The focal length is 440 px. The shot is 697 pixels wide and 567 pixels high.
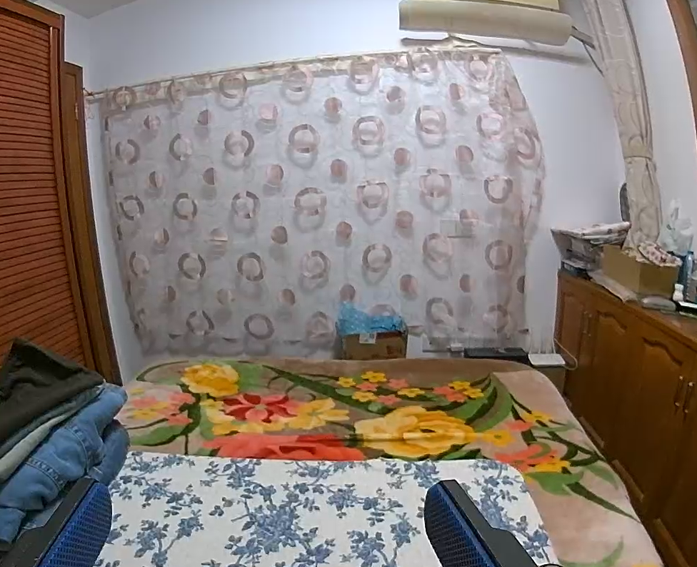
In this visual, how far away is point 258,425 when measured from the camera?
1.110 metres

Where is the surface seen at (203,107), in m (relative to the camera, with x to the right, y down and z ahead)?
(-0.678, -0.915, 2.088)

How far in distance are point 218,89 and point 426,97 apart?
1000mm

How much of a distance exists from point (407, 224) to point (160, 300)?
52.28 inches

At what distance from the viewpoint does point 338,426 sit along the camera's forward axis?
1113mm

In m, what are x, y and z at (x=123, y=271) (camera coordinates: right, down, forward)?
(-1.201, -0.101, 2.244)

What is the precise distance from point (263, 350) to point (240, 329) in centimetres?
16.1

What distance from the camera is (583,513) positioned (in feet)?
2.441

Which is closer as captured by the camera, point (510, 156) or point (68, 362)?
point (68, 362)

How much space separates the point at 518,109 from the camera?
1965 mm

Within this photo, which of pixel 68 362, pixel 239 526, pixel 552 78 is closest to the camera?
pixel 239 526

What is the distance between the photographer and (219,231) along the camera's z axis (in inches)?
85.92

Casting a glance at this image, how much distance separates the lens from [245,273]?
7.255ft

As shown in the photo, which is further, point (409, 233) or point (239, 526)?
point (409, 233)

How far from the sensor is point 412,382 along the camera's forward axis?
1389 millimetres

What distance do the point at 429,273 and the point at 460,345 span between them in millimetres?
379

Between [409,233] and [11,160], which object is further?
[409,233]

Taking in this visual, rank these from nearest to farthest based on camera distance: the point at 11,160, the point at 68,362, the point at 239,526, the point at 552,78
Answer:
the point at 239,526
the point at 68,362
the point at 11,160
the point at 552,78

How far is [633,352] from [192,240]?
204.3 cm

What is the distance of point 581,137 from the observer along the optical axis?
195.3 cm

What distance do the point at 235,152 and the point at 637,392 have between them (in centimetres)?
201.5

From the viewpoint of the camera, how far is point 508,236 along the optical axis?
2068 mm

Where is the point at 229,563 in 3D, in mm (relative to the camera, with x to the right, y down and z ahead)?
(-108, 267, 362)
